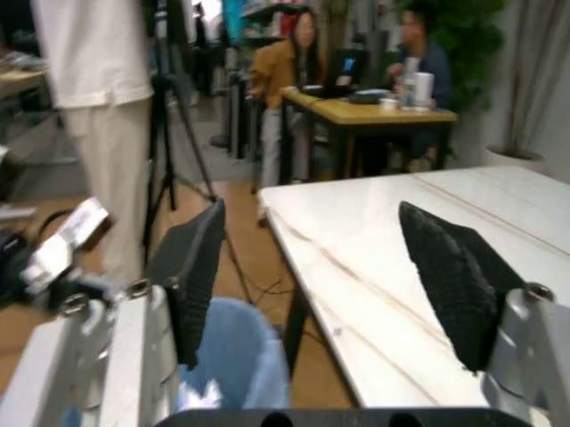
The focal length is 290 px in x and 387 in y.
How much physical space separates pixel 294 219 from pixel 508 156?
224.3cm

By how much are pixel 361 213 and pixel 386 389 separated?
0.33 m

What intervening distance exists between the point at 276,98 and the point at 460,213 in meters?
1.89

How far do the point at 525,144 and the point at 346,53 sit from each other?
1.43m

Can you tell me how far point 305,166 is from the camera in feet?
7.50

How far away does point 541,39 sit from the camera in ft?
6.24

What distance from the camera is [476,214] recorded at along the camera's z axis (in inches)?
23.06

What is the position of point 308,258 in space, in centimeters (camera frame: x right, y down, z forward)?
(4.0, 5.6, 45.4)

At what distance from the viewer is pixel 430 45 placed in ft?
6.68

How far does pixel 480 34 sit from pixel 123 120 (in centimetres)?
250.0

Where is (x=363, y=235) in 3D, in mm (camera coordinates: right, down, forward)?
(144, 33, 513)

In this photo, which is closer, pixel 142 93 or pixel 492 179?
pixel 492 179

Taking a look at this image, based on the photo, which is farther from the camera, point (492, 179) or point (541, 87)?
point (541, 87)

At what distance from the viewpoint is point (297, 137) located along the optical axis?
2.20 meters

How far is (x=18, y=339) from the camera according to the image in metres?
1.37

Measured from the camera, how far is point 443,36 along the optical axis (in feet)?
6.98

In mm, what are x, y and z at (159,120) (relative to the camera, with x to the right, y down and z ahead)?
(-503, -276, 1179)

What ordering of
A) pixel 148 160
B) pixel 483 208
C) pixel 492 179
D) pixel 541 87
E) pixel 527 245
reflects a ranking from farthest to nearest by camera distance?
pixel 541 87 → pixel 148 160 → pixel 492 179 → pixel 483 208 → pixel 527 245

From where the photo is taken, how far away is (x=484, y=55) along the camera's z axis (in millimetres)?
2195

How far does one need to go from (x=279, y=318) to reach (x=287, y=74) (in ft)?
4.75

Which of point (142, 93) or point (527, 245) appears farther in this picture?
point (142, 93)

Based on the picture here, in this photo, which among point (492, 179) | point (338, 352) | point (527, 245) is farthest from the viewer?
point (492, 179)

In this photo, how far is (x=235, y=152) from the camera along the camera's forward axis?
312.6 centimetres
